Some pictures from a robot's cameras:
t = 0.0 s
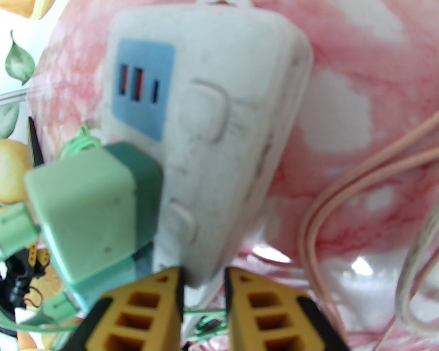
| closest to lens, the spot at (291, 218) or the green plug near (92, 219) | The green plug near (92, 219) |
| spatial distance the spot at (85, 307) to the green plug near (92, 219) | 5.1 centimetres |
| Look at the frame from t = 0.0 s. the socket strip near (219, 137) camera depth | 6.1 centimetres |
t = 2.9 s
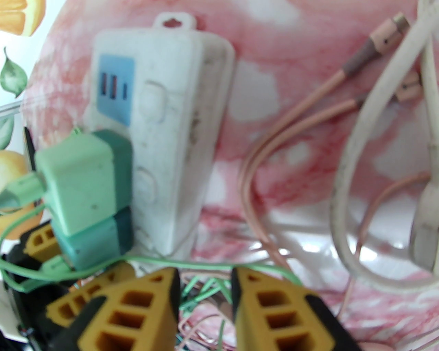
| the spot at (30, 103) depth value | 35.3 centimetres |
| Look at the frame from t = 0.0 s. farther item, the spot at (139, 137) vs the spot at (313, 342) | The spot at (139, 137) |
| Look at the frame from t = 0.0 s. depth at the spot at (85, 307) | 7.4 centimetres |
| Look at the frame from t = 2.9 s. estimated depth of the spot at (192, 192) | 11.3 centimetres |
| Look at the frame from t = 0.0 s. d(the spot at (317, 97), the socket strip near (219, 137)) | 3.8 centimetres |
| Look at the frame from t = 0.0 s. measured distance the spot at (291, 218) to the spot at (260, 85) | 5.7 centimetres |
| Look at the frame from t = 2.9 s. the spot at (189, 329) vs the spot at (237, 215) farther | The spot at (189, 329) |
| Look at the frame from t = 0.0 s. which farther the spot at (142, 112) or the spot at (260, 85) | The spot at (142, 112) |
